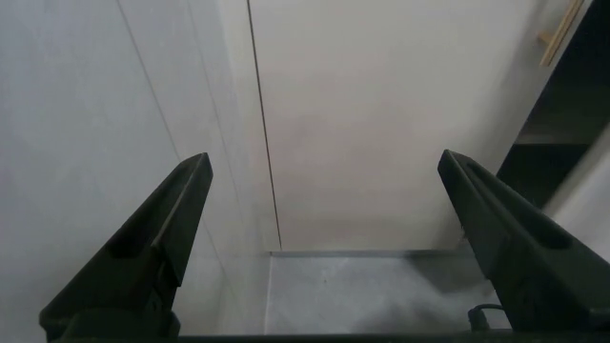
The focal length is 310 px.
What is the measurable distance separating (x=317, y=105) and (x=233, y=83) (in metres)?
0.120

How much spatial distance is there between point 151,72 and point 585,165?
2.150 ft

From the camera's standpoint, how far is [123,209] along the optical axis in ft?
0.537

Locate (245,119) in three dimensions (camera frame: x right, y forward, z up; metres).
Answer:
(-0.087, 0.457, 0.082)

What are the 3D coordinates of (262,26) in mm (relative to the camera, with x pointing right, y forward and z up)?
(-49, 365, 177)

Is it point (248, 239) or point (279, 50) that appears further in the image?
point (248, 239)

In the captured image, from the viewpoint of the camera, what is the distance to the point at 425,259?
770 millimetres

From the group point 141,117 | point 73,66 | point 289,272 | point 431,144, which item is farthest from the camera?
point 289,272

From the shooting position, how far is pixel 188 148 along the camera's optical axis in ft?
0.811

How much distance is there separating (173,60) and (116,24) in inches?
2.77

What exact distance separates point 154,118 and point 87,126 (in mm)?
57

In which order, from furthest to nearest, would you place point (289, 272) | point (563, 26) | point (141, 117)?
point (289, 272) → point (563, 26) → point (141, 117)

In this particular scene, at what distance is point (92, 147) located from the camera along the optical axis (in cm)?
14.0

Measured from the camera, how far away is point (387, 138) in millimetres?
481

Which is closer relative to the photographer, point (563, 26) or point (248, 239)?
point (563, 26)

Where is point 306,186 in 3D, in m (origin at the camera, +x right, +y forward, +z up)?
(0.004, 0.560, -0.020)

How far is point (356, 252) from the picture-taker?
0.770 metres

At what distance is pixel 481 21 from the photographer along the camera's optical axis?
1.189ft

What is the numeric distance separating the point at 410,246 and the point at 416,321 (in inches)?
6.40

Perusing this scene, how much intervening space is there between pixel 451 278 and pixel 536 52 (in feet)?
1.775

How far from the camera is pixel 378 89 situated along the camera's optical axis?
0.423m

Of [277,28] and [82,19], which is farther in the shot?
[277,28]

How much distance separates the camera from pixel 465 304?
70.2 cm
